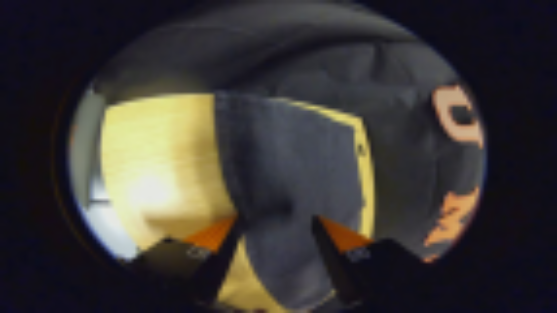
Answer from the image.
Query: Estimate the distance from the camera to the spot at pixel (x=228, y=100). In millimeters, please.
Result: ~158 mm
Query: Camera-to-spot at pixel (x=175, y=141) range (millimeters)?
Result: ~119 mm
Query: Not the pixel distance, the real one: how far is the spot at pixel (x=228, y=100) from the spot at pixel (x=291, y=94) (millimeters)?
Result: ~666 mm
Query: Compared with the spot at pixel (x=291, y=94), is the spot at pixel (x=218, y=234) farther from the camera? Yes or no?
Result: No
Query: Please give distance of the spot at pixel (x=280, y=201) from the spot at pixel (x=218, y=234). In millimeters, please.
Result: ~115 mm
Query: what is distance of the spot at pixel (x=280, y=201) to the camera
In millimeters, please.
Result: ~197 mm
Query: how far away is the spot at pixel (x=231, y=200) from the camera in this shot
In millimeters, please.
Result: ~155 mm
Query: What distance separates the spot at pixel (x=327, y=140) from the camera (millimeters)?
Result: ~299 mm
